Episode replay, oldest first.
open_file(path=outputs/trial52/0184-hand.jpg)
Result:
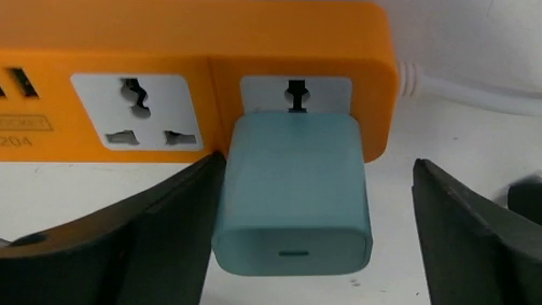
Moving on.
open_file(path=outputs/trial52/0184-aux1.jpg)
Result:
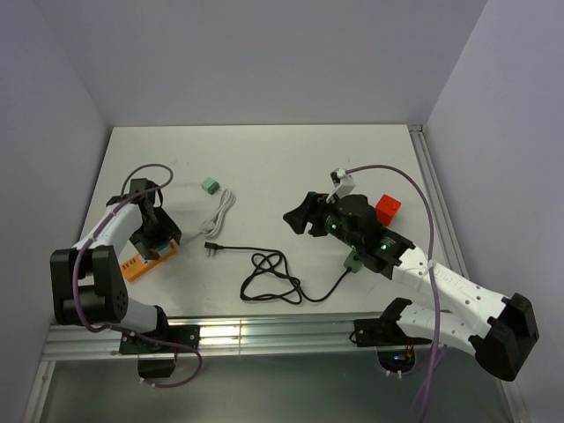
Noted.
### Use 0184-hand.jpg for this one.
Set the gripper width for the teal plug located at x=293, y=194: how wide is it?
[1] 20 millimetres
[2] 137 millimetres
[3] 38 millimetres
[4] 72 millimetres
[3] 38 millimetres

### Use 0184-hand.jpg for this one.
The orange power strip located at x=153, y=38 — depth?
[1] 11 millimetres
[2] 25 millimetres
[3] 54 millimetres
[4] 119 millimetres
[4] 119 millimetres

